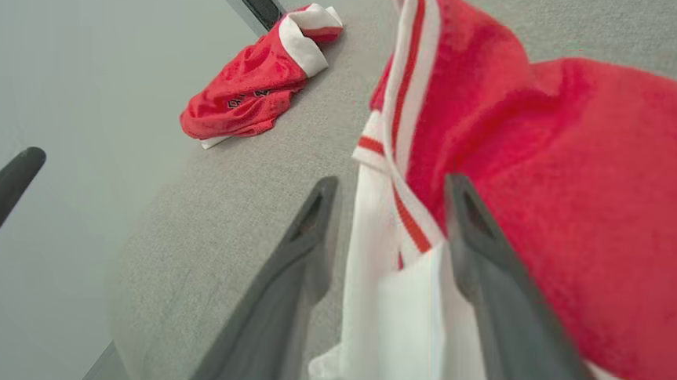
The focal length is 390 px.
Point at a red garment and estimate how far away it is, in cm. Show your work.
Pixel: (240, 103)
Edge pixels: (204, 139), (335, 12)
Span in the image = √((335 - 204)² + (139 - 12)²) = 182 px
Physical span ≈ 19.0 cm
Depth = focal length · physical span / span in the image = 390 · 19.0 / 182 = 40.7 cm
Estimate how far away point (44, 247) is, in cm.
68.0
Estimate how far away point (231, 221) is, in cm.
31.1
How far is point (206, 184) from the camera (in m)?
0.380
